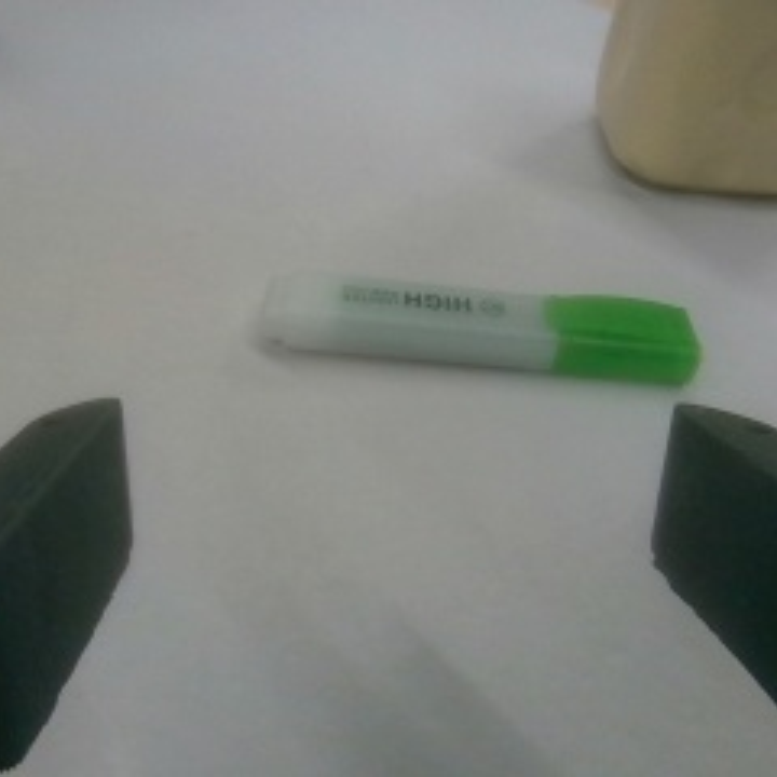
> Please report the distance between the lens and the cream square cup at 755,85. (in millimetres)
232 mm
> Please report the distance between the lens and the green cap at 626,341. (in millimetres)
192 mm
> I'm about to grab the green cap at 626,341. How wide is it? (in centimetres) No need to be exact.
2 cm
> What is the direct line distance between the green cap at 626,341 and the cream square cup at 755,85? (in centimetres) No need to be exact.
11 cm
